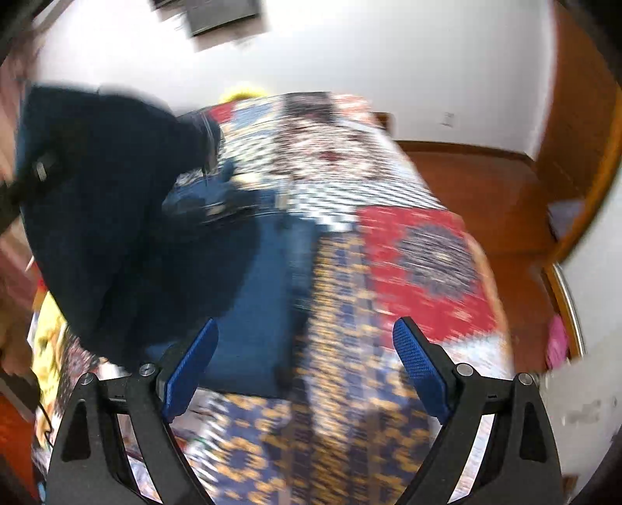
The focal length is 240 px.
pixel (273, 406) distance from lens: 0.174m.
more remote of pixel (382, 107) and pixel (451, 227): Pixel (382, 107).
additional distance pixel (346, 86) beyond pixel (219, 105): 0.470m.
greater camera distance (pixel (360, 108), pixel (356, 278)): Pixel (360, 108).
